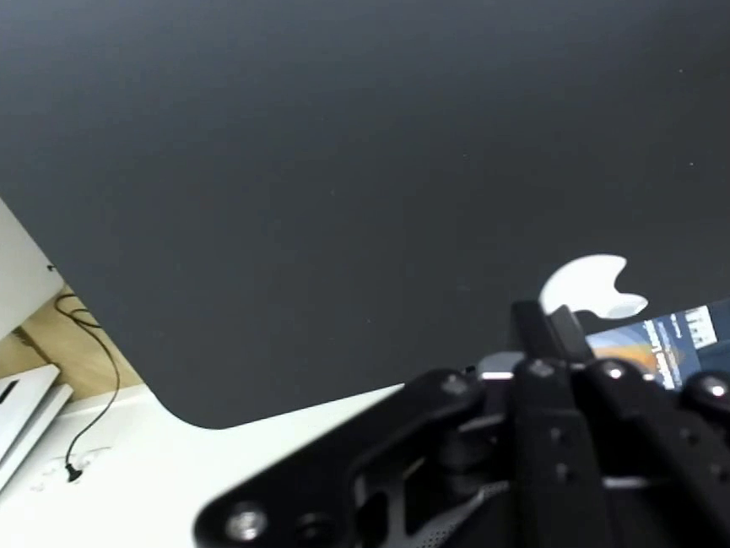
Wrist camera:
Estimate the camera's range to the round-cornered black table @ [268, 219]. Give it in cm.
Approx. 53.4 cm
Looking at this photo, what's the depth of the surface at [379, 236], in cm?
Approx. 52.2 cm
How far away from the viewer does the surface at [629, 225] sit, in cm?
Approx. 47.0 cm
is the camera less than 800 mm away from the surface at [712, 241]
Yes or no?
Yes
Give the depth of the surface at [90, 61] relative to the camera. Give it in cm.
Approx. 49.6 cm
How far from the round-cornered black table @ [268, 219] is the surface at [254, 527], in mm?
Approx. 460 mm
